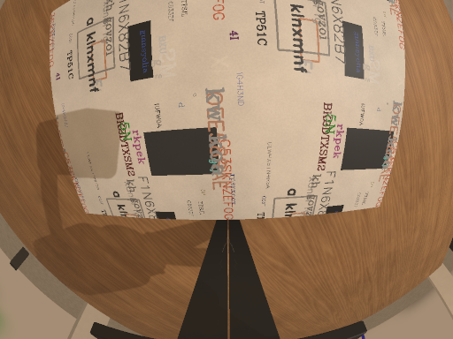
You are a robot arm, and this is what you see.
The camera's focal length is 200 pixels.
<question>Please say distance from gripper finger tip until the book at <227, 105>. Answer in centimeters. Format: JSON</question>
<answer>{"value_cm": 7.4}</answer>
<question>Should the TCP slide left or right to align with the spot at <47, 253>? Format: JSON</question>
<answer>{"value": "left"}</answer>
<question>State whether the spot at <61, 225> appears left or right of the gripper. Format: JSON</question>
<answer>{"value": "left"}</answer>
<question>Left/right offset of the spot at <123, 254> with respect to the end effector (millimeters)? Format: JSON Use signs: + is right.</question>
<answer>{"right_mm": -95}</answer>
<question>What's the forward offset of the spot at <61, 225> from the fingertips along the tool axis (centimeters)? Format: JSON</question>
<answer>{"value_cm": 0.8}</answer>
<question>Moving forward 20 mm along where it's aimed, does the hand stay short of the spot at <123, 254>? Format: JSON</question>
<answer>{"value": false}</answer>
